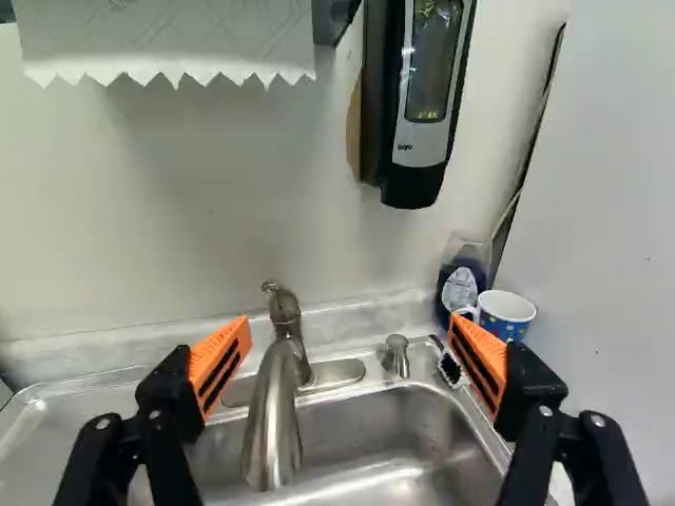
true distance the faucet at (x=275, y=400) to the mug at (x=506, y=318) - 37.2 cm
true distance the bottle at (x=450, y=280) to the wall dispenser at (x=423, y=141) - 27.7 cm
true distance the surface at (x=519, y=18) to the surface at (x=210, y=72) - 45.4 cm
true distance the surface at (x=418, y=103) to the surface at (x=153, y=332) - 57.1 cm
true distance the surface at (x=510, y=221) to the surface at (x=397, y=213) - 23.5 cm
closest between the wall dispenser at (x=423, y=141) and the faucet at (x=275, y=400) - the faucet
